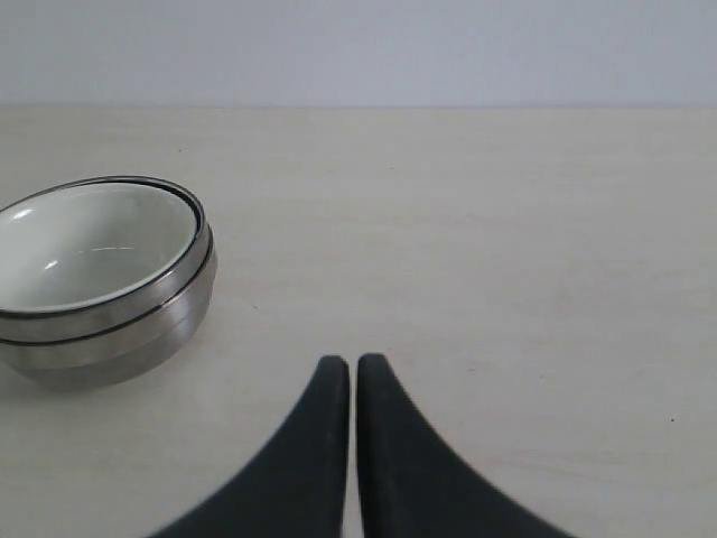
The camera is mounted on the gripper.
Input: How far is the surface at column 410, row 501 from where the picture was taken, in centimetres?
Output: around 6.6 cm
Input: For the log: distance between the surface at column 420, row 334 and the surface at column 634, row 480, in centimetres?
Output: around 14.1 cm
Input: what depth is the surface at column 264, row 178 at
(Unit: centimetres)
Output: around 53.2 cm
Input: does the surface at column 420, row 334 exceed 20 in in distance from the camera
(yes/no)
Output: no
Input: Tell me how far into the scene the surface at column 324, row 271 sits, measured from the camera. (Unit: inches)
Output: around 16.4 in
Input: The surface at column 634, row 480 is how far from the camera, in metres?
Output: around 0.279 m
